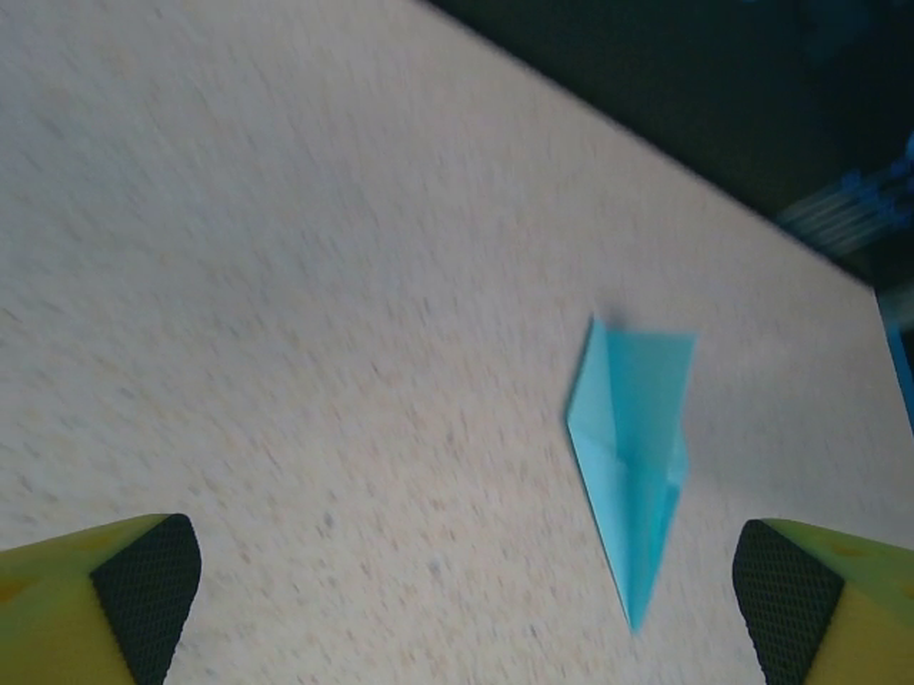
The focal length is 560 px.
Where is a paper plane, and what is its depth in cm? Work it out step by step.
Location: (636, 443)
Edges: (618, 589), (633, 331)
Size in pixels = √((633 - 618)² + (589 - 331)²) = 258 px
True size ≈ 17.7 cm
Distance = focal length · true size / size in pixels = 560 · 17.7 / 258 = 38.4 cm
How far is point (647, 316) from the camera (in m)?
0.467
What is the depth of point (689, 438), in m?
0.442
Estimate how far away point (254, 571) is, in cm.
24.9
